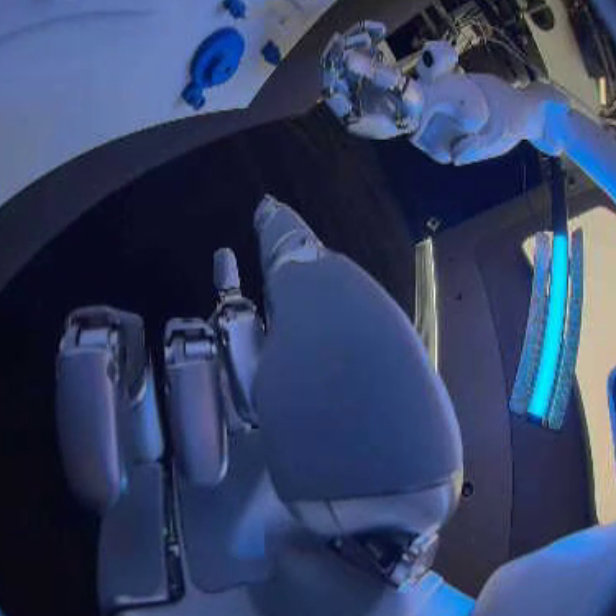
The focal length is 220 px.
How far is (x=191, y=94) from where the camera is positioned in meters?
0.165

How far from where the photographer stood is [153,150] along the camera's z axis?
212 mm

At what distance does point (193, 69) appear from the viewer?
14.2 cm

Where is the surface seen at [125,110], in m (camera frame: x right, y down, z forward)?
(-0.156, -0.138, 0.118)

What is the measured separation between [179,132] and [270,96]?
0.214 meters

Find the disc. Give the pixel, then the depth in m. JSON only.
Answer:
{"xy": [212, 59], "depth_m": 0.143}

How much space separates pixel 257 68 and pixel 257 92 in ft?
0.287

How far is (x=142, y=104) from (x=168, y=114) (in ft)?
0.157

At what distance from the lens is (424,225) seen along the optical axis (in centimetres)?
240.1

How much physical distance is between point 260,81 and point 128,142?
20.9cm

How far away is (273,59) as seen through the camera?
200mm

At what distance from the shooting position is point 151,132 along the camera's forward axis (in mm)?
183

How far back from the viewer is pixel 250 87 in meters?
0.258

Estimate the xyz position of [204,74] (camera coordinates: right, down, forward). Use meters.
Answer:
(-0.097, -0.184, 0.152)

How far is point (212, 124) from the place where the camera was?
28.5 centimetres
